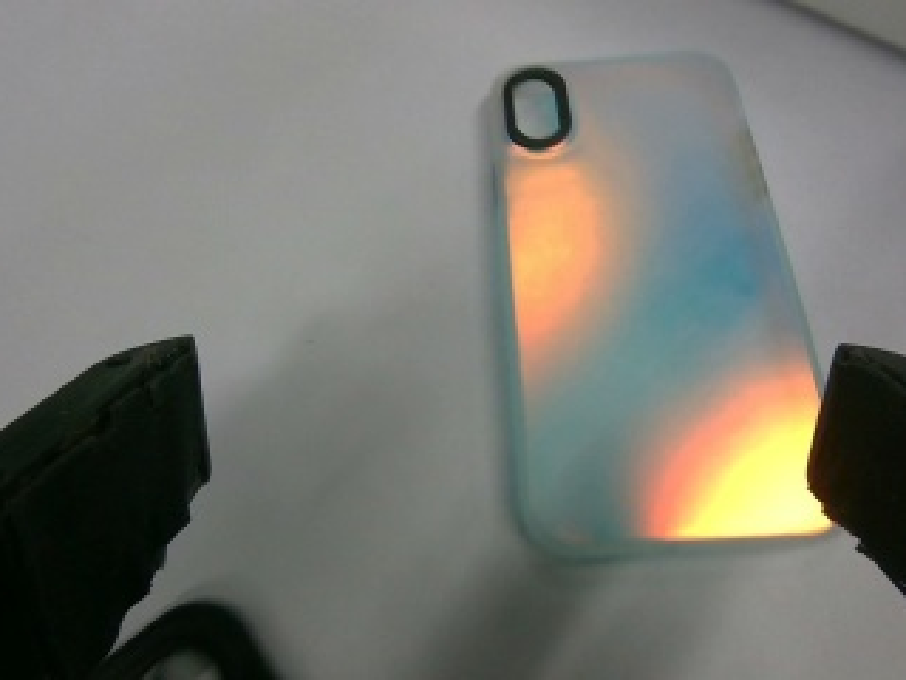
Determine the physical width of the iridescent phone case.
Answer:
81 millimeters
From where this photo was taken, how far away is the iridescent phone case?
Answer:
162 millimeters
